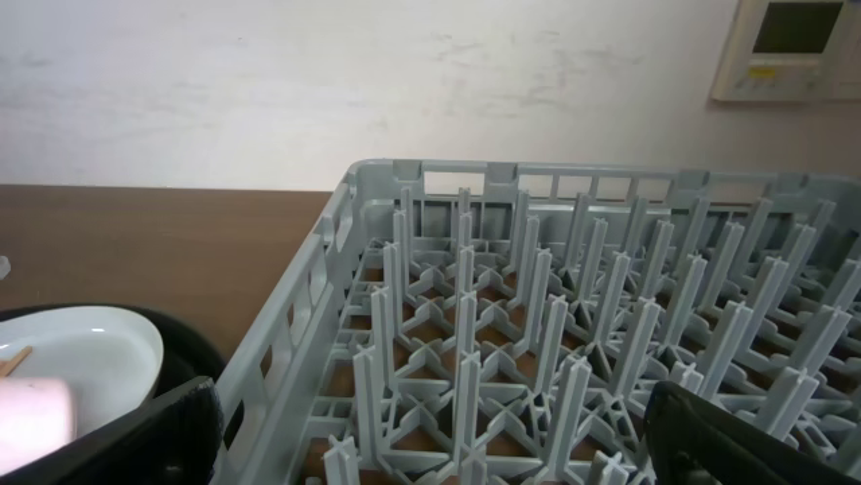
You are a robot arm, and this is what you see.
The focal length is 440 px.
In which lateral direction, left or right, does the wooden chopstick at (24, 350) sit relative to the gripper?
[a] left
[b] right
a
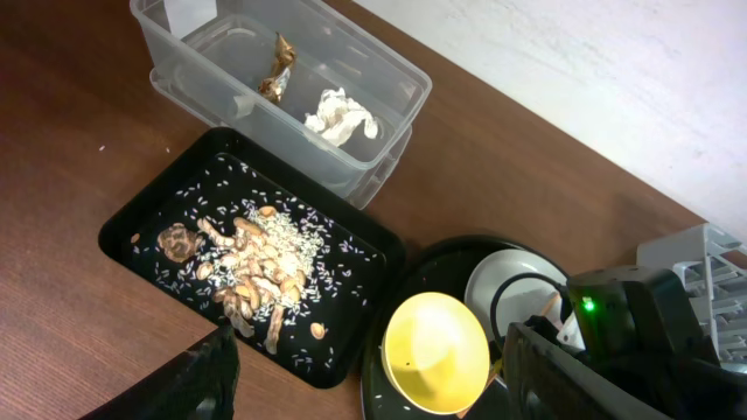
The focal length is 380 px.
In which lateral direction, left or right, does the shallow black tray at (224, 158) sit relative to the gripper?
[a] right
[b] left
b
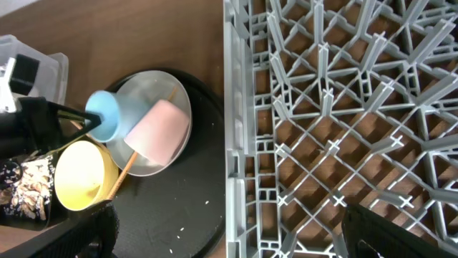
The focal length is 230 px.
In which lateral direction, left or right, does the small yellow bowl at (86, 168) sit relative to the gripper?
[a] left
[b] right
a
